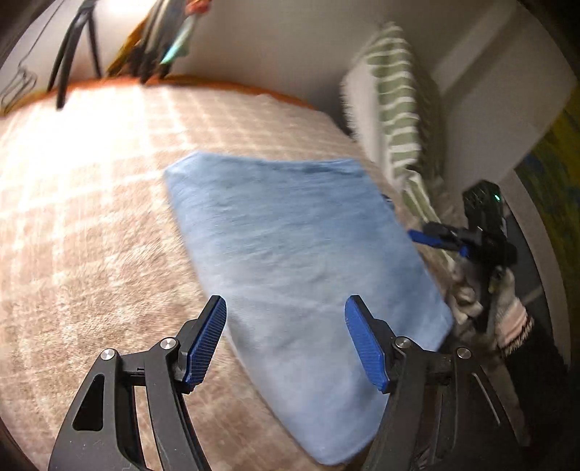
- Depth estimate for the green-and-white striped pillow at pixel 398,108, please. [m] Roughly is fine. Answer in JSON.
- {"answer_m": 0.50}
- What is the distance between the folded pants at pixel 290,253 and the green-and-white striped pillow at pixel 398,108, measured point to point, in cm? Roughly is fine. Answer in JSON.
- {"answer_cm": 58}
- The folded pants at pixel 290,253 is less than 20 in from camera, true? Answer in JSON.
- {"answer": true}
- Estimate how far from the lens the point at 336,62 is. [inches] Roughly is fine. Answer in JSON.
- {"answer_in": 19}
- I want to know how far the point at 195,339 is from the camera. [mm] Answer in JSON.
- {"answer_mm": 75}
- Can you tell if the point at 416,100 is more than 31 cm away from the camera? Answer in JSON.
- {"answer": true}
